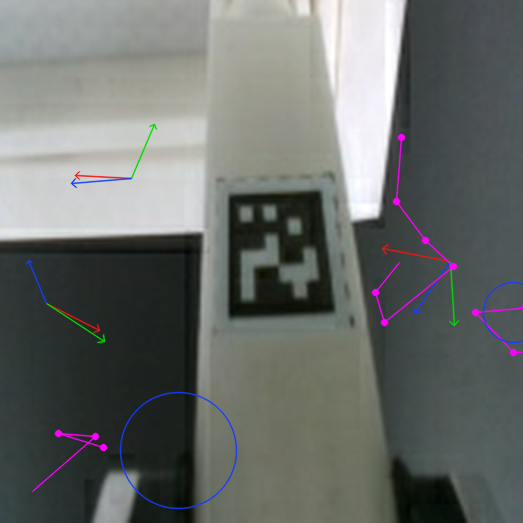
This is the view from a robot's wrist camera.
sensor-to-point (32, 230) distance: 193mm
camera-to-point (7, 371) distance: 268mm
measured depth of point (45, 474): 306mm
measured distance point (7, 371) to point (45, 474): 55mm
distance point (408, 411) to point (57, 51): 214mm
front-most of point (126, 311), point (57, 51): Point (57, 51)
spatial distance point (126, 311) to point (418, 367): 158mm
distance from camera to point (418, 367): 275mm
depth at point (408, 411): 290mm
